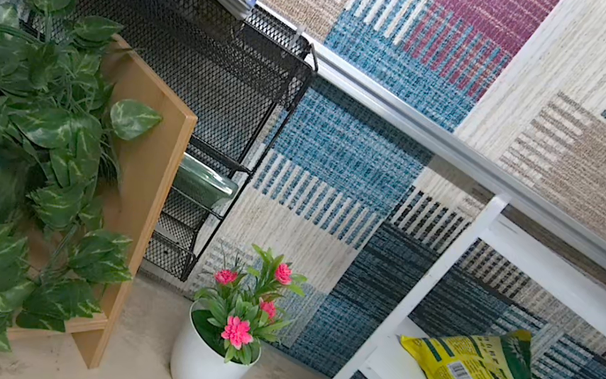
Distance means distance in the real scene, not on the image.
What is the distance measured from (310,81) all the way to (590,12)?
1.096ft

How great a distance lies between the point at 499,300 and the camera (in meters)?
0.775

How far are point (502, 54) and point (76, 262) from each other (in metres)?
0.556

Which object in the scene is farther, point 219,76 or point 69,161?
point 219,76

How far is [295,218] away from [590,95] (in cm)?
39.8

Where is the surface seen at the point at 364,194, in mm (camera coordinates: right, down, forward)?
(81, 9, 716)

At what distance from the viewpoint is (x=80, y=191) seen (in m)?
0.356

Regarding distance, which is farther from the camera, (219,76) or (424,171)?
(424,171)

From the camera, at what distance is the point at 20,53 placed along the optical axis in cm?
31.7

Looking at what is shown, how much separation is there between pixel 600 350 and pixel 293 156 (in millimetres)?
555

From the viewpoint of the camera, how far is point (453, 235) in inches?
29.13

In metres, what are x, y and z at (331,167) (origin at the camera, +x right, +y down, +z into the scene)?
(0.033, -0.027, 0.702)

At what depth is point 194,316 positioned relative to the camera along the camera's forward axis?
54.5 cm

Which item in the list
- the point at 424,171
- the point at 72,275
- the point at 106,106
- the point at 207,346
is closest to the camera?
the point at 72,275

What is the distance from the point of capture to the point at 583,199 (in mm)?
722

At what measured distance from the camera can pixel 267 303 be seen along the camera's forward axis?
544mm

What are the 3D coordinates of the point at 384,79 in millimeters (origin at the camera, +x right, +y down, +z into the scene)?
(98, -133, 661)

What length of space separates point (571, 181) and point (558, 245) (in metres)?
0.093

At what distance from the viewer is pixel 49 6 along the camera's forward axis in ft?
1.343

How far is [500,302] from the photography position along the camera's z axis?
30.56 inches

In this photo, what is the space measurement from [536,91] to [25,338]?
2.182 ft

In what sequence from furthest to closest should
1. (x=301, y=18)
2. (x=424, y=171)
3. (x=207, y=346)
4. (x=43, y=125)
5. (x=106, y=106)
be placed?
(x=424, y=171)
(x=301, y=18)
(x=207, y=346)
(x=106, y=106)
(x=43, y=125)

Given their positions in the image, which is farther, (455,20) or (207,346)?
(455,20)
